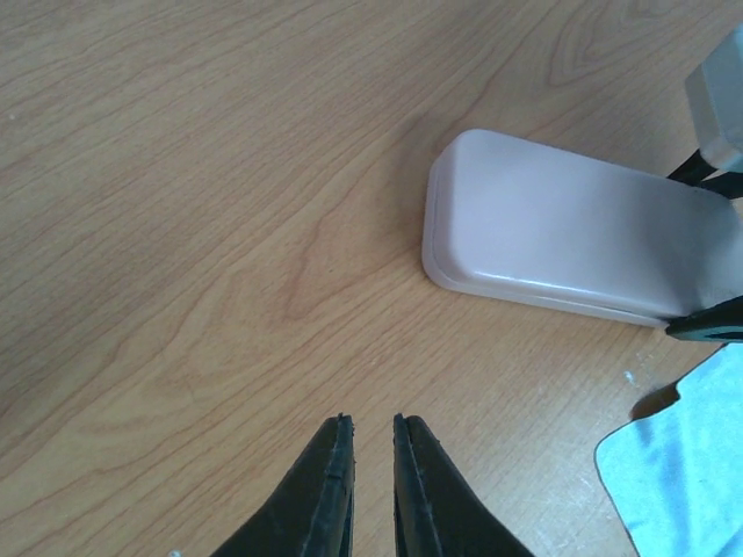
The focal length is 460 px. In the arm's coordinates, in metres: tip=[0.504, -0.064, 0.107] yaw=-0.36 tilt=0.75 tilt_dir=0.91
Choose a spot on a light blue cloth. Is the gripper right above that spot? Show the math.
Light blue cloth: pixel (671, 464)
Going straight down, the gripper lands at: (313, 428)
Offset right in the image ~ 0.174 m
Offset up in the image ~ -0.019 m
Image right, in the arm's axes = (cos(yaw), sin(yaw)) = (cos(-0.36), sin(-0.36)) = (0.936, -0.352)
Image up, in the arm's axes = (-sin(yaw), cos(yaw)) = (0.352, 0.936)
Move = offset right * image right + offset up * image up = 0.174 * (0.936, -0.352) + (-0.019) * (0.352, 0.936) = (0.156, -0.079) m
Goal = tip + move = (0.504, -0.064) + (0.156, -0.079) = (0.660, -0.143) m
Length of the move = sqrt(0.156**2 + (-0.079)**2) = 0.175 m
Lined up (within 0.02 m)? 0.175 >= 0.02, so no
